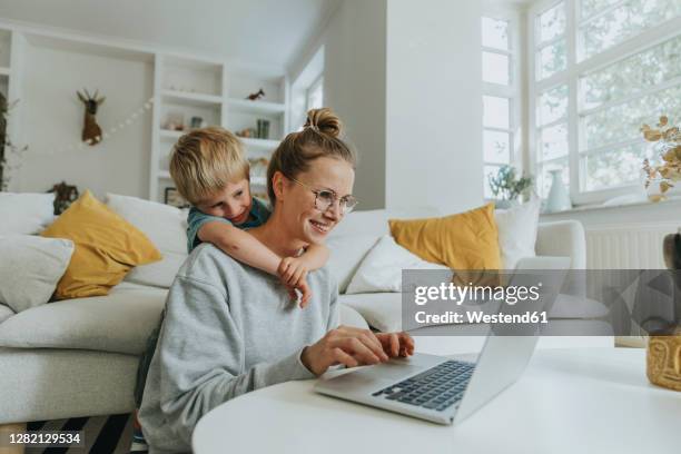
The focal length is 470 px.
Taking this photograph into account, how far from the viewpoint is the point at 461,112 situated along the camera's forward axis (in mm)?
3848

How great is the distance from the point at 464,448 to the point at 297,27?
4.99 metres

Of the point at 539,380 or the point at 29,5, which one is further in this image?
the point at 29,5

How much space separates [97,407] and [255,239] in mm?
874

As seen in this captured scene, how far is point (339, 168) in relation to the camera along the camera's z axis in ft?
2.88

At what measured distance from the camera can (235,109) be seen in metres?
5.76

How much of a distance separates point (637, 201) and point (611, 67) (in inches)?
48.9

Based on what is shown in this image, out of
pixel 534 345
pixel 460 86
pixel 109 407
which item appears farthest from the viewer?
pixel 460 86

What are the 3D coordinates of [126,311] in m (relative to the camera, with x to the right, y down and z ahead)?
(-0.66, 0.26, 1.47)

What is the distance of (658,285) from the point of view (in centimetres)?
77

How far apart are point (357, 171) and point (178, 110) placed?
266 cm

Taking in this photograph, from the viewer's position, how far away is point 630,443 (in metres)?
0.50

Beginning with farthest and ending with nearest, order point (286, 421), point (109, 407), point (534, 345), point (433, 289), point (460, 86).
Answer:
point (460, 86) > point (433, 289) > point (109, 407) > point (534, 345) > point (286, 421)

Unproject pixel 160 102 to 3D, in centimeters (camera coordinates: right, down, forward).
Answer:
(-199, -138, 525)

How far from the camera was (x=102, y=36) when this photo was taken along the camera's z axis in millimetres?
5070

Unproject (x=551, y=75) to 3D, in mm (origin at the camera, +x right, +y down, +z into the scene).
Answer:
(1867, -1345, 4195)

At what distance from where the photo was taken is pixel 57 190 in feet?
16.2

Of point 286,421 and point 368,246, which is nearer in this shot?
point 286,421

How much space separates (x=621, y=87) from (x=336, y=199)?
352 centimetres

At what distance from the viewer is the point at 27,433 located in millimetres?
1396

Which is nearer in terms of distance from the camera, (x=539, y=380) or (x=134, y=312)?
(x=539, y=380)

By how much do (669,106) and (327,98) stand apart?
2912 millimetres

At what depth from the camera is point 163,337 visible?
2.41 ft
